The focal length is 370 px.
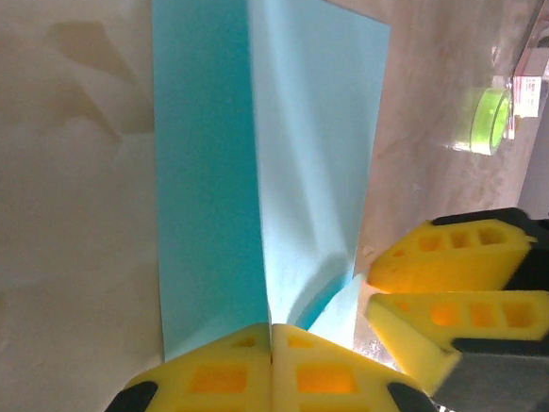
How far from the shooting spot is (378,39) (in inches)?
5.27

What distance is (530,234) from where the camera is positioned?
0.500 feet

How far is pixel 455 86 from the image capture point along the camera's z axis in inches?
8.23

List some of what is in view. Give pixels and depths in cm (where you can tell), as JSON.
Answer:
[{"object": "green ring", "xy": [490, 120]}, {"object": "sheet", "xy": [204, 167], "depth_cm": 8.7}]

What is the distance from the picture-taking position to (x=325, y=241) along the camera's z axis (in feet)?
0.46

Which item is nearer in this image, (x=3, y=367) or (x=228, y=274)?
(x=3, y=367)

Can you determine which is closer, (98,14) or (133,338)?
(98,14)

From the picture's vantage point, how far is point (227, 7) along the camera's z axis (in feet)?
0.27

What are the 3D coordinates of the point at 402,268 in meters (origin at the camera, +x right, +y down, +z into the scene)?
(0.057, 0.028, 0.165)

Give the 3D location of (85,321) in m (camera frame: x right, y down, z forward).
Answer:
(-0.039, 0.024, 0.075)

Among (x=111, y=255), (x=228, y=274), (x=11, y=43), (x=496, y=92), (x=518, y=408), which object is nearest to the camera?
(x=11, y=43)

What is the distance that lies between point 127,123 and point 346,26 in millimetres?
79

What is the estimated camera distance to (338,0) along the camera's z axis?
0.11m

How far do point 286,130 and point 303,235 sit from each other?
38mm

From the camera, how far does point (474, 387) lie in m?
0.13

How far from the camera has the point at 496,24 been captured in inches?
9.42

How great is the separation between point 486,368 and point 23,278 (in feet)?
0.44

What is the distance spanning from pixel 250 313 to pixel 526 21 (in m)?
0.34
